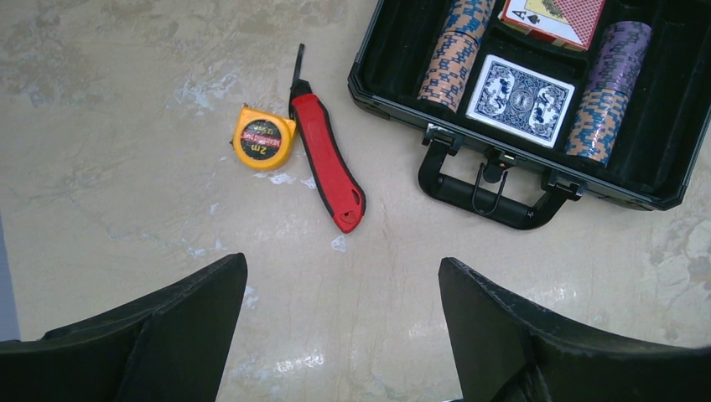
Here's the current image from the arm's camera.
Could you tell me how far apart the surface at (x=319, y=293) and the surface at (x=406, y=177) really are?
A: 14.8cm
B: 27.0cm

A

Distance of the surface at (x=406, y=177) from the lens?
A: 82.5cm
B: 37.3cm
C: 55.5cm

B

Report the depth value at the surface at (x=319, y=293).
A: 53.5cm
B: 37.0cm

B

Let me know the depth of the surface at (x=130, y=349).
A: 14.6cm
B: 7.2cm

B

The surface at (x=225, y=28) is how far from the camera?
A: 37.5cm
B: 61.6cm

A

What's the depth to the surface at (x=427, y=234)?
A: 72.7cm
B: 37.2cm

B

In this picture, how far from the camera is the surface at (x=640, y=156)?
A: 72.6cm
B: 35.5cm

B

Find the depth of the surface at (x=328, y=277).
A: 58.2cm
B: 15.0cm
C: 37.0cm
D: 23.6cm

C

